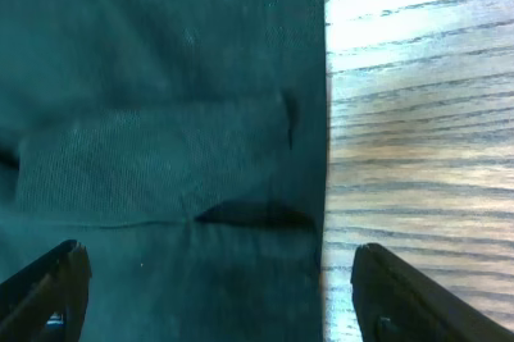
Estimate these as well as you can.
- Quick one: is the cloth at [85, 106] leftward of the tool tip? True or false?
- True
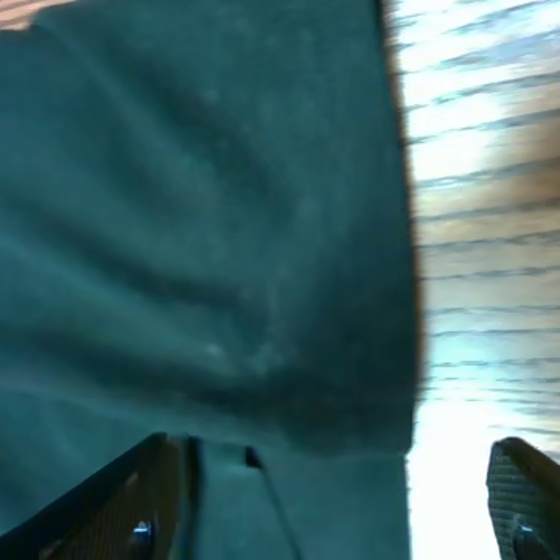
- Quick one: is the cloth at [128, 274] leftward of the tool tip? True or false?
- True
